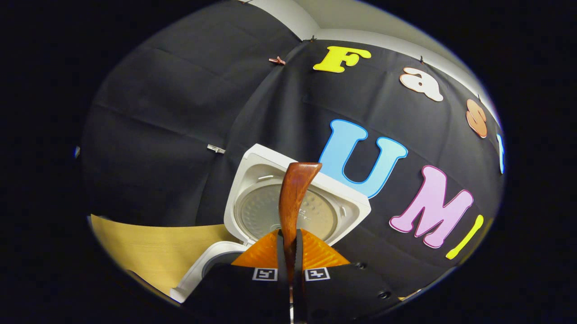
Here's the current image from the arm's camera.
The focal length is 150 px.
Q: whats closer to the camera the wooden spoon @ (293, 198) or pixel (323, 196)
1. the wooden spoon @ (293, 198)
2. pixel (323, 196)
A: 1.
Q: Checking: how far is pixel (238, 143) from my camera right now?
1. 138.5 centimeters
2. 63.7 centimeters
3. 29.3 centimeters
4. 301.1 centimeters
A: 2.
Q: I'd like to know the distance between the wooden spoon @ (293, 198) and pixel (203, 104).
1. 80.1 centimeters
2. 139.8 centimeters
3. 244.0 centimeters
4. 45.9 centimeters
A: 1.
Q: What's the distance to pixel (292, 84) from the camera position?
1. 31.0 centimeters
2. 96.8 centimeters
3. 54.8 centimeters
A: 3.
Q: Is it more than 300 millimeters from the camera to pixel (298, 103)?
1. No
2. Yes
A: 2.
